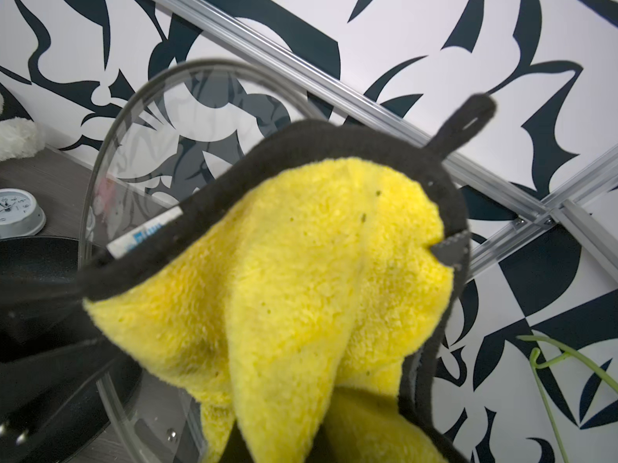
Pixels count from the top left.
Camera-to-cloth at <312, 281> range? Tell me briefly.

Somewhere near 5.9 centimetres.

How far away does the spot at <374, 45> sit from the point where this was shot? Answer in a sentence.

I'd say 42.2 centimetres.

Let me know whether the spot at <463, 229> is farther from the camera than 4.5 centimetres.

Yes.

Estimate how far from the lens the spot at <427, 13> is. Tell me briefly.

Somewhere near 39.1 centimetres.

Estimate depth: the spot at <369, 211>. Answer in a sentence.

The camera is 6.5 centimetres from the spot at <369, 211>.

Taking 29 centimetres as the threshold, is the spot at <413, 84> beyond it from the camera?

Yes.

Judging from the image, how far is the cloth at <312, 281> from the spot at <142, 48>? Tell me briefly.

Around 59.6 centimetres, point to point.

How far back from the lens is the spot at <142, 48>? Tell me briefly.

About 45.6 centimetres from the camera.

